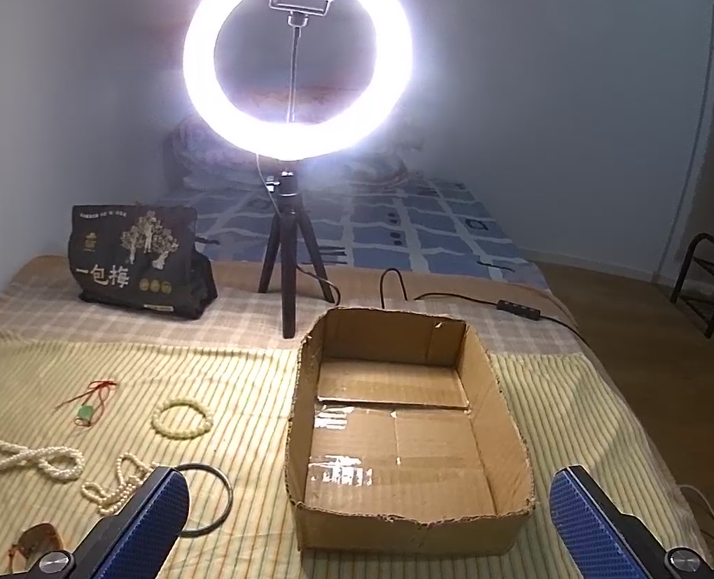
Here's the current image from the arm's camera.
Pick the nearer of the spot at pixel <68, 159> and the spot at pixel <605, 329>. I'd say the spot at pixel <68, 159>.
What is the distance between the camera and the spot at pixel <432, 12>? It's about 56.8 in away.
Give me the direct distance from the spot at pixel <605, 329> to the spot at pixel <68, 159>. Around 65.0 in.
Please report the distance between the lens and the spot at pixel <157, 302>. Looks like 21.0 in.
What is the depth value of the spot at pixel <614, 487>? It's roughly 12.5 in from the lens.
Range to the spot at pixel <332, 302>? 24.3 in.
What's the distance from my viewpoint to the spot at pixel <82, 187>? The camera is 31.7 in from the spot at pixel <82, 187>.
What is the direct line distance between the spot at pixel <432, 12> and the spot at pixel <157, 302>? 60.9 in
